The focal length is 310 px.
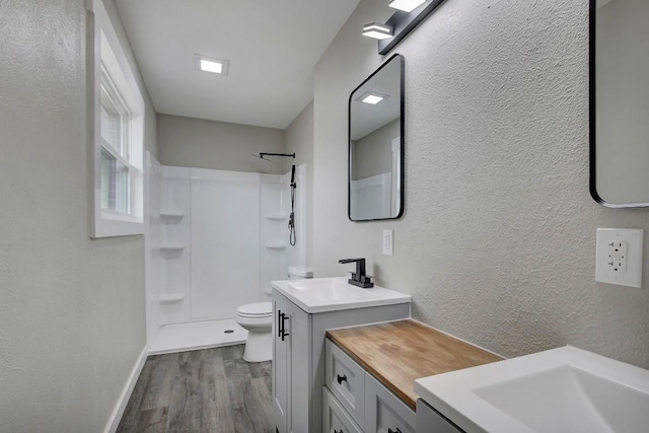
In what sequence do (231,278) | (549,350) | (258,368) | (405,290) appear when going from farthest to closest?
(231,278)
(258,368)
(405,290)
(549,350)

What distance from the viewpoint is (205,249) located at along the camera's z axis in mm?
3900

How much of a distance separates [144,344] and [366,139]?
8.48 feet

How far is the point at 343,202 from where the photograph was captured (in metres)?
2.15

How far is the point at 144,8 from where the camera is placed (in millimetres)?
1974

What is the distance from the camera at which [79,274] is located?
51.0 inches

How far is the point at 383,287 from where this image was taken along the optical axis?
5.33 feet

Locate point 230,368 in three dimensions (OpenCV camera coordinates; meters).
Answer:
(-0.79, 1.28, 2.61)

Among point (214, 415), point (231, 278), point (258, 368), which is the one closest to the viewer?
point (214, 415)

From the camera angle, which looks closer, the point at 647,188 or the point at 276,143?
the point at 647,188

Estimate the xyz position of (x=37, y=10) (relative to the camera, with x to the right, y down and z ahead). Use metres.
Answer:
(-0.90, -0.64, 0.97)

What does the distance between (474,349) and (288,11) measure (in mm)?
2136

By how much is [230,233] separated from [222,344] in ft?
4.62

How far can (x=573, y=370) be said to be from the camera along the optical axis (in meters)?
0.69

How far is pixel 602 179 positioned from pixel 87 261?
186 centimetres

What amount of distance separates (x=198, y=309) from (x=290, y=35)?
3190 millimetres

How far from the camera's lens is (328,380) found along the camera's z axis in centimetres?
121

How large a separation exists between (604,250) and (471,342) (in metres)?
0.53

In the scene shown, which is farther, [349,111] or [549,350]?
[349,111]

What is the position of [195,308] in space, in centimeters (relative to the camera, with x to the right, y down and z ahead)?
(-158, 113, 380)

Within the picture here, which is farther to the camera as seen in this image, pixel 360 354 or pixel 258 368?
pixel 258 368

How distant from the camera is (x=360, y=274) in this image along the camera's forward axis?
1695 mm

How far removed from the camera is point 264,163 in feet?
14.0
